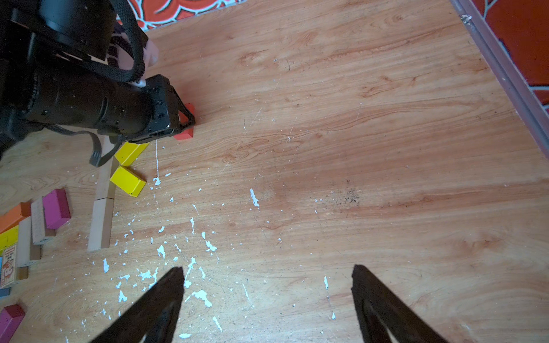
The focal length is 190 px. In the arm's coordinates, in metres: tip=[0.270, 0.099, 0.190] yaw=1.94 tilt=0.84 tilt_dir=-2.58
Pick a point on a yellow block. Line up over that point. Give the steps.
Yellow block: at (124, 179)
Going straight down, the gripper lands at: (297, 257)
Gap right in the image: about -0.288 m
Gap up in the image: about 0.109 m
Image right, in the arm's axes = (cos(yaw), sin(yaw)) = (cos(1.94), sin(1.94)) = (-0.361, 0.933)
Image up, in the arm's axes = (-sin(yaw), cos(yaw)) = (-0.933, -0.361)
Move = gap right * image right + gap up * image up = -0.288 * (-0.361, 0.933) + 0.109 * (-0.933, -0.361) = (0.002, -0.308) m
Target = tip + move = (0.270, 0.099) + (0.002, -0.308) = (0.272, -0.209) m
Distance to move = sqrt(0.002^2 + (-0.308)^2) = 0.308 m
Lined up already (within 0.02 m)? 0.308 >= 0.02, so no
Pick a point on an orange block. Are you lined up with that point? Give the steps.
Orange block: at (187, 136)
Going straight down, the gripper lands at: (297, 257)
Gap right in the image: about -0.185 m
Gap up in the image: about 0.181 m
Image right, in the arm's axes = (cos(yaw), sin(yaw)) = (cos(1.94), sin(1.94)) = (-0.361, 0.933)
Image up, in the arm's axes = (-sin(yaw), cos(yaw)) = (-0.933, -0.361)
Move = gap right * image right + gap up * image up = -0.185 * (-0.361, 0.933) + 0.181 * (-0.933, -0.361) = (-0.102, -0.238) m
Target = tip + move = (0.270, 0.099) + (-0.102, -0.238) = (0.168, -0.139) m
Distance to move = sqrt((-0.102)^2 + (-0.238)^2) = 0.259 m
Lined up (within 0.02 m)? 0.259 >= 0.02, so no
